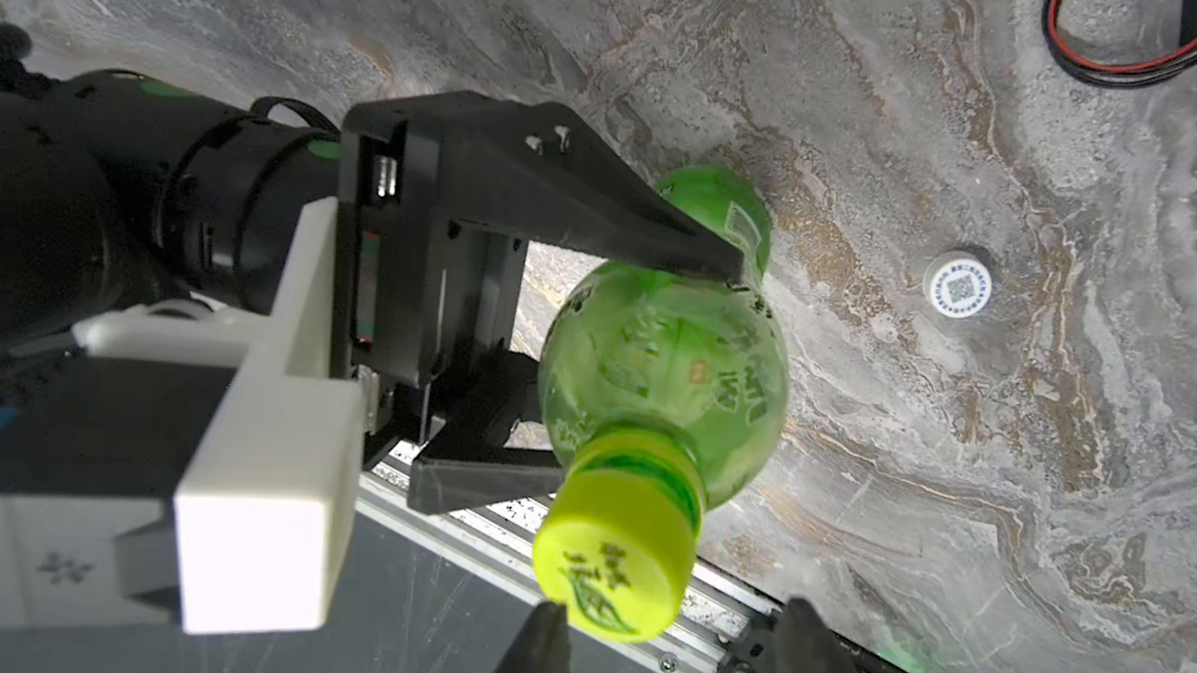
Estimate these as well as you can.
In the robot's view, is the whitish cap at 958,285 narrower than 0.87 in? No.
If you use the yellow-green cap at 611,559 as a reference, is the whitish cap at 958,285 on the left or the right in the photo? Right.
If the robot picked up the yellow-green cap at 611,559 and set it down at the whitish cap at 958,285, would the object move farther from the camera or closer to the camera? Farther.
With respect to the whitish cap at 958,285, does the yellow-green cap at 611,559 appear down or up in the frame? Down.
